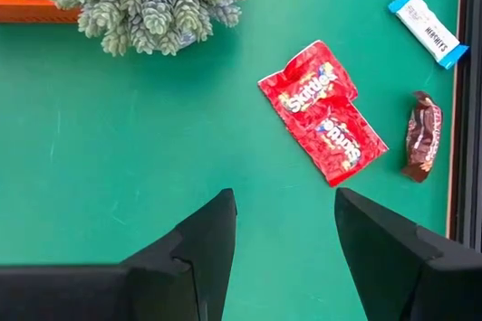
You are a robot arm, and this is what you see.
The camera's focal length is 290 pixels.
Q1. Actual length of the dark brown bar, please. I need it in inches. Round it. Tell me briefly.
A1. The real-world length of the dark brown bar comes to approximately 4 in.

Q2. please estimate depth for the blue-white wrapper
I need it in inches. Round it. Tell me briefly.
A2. The estimated depth of the blue-white wrapper from the camera is 12 in.

